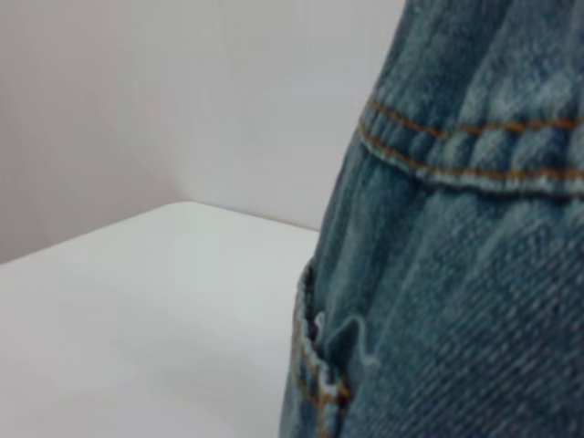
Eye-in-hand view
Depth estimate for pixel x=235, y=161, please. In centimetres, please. 62.0 centimetres
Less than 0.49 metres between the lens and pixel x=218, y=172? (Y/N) N
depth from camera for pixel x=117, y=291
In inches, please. 18.8 inches
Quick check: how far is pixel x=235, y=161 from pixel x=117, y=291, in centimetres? 21.0 centimetres
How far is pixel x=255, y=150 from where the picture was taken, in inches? 23.7 inches
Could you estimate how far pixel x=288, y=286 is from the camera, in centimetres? 45.5 centimetres
